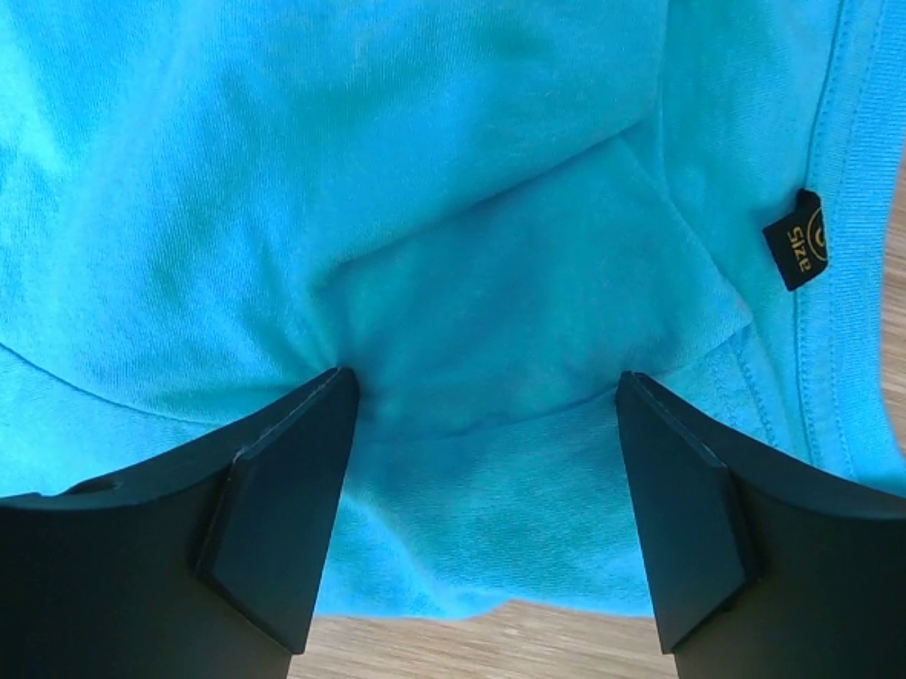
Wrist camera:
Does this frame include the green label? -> no
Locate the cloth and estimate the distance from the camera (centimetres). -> (462,143), 12.8 cm
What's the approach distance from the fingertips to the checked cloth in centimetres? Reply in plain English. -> I can't answer that: there isn't a checked cloth in the photo.
